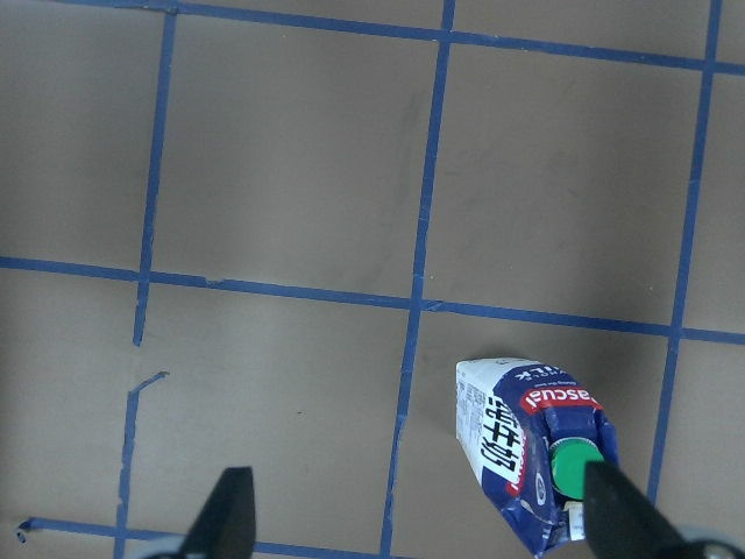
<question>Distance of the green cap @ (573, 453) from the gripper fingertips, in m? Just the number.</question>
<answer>0.180</answer>
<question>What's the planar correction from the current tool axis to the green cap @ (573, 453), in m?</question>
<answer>right 0.099, then down 0.056</answer>
